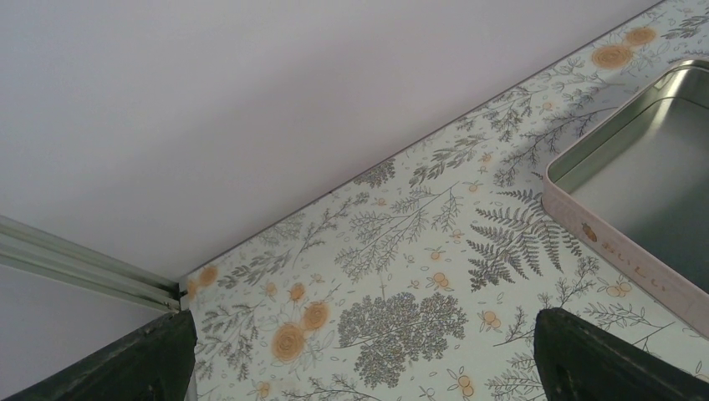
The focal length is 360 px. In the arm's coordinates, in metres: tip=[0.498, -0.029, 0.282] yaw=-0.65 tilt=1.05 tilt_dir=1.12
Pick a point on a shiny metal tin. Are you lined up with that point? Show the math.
Shiny metal tin: at (626, 183)
Where the gripper would land if lowered straight down: (472, 400)
Error right in the image ≈ 0.177 m
Error up in the image ≈ 0.180 m
Image right, in the arm's axes = (cos(yaw), sin(yaw)) = (cos(-0.65), sin(-0.65)) = (0.796, -0.605)
Image up, in the arm's axes = (-sin(yaw), cos(yaw)) = (0.605, 0.796)
Move = error right × image right + error up × image up = 0.177 × (0.796, -0.605) + 0.180 × (0.605, 0.796) = (0.250, 0.036) m
Target = tip + move = (0.498, -0.029) + (0.250, 0.036) = (0.748, 0.007) m
Length of the move = √(0.250² + 0.036²) = 0.253 m
Lined up (within 0.02 m)? 0.253 ≥ 0.02, so no
